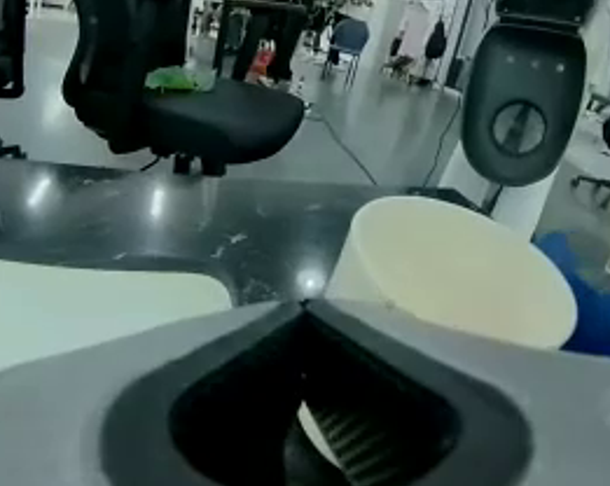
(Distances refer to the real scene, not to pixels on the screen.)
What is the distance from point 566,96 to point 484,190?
18.62 inches

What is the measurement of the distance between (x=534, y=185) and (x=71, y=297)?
1.204 metres

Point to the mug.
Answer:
(456,272)

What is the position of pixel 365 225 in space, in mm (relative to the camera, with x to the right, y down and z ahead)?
(22, -6, 129)

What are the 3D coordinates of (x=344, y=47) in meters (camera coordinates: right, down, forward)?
(0.492, -2.306, 3.755)

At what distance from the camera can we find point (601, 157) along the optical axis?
8.735 feet

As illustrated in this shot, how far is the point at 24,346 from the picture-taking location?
0.153m

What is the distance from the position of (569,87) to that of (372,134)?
170.6 centimetres

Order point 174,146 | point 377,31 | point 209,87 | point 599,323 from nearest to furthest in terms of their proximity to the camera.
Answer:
point 599,323
point 174,146
point 209,87
point 377,31

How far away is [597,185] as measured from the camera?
2.576 m

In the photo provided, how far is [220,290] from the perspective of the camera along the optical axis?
21.8 cm

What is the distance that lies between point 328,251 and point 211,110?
614mm

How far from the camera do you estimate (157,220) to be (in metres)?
0.248

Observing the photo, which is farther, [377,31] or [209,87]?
[377,31]

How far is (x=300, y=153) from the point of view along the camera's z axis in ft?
6.100

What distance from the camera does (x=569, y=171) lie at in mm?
2779

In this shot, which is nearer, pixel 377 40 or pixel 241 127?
pixel 241 127

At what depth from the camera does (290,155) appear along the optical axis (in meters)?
1.823
